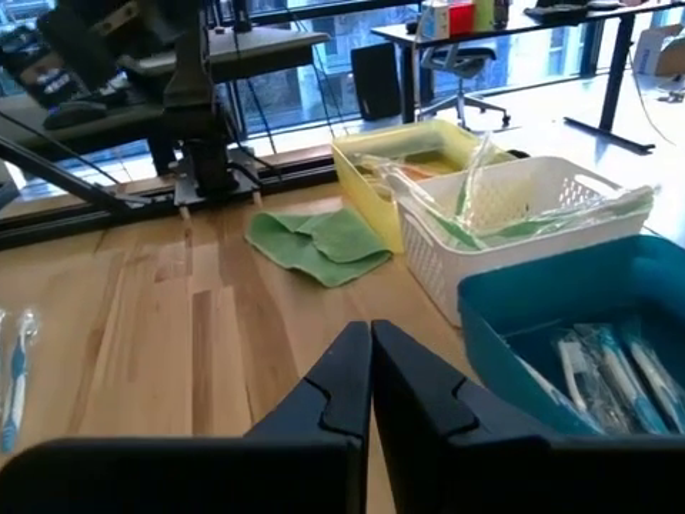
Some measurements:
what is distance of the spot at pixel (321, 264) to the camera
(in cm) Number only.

51.3

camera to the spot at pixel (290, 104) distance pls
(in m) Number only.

3.610

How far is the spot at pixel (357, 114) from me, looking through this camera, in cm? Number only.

364.1

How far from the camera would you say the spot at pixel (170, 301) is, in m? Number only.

0.490

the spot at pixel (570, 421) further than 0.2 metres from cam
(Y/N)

Y.

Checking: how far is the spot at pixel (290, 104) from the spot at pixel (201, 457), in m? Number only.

3.796

